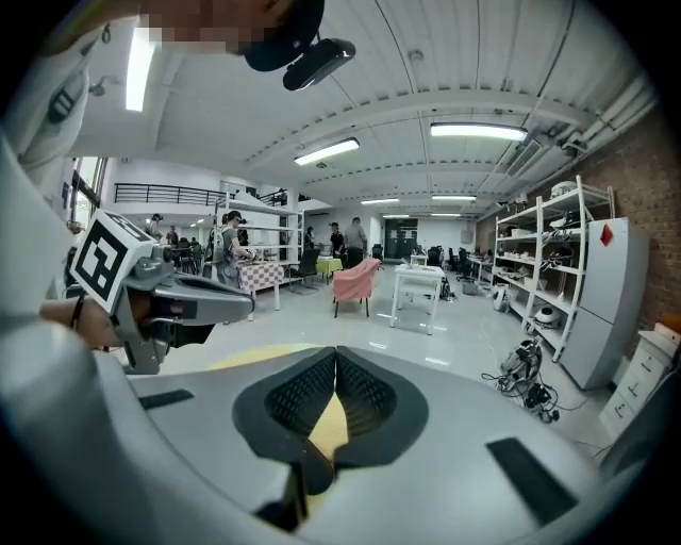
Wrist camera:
[request] Find a pink chair and give the pixel.
[reply] (x=355, y=281)
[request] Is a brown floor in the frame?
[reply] no
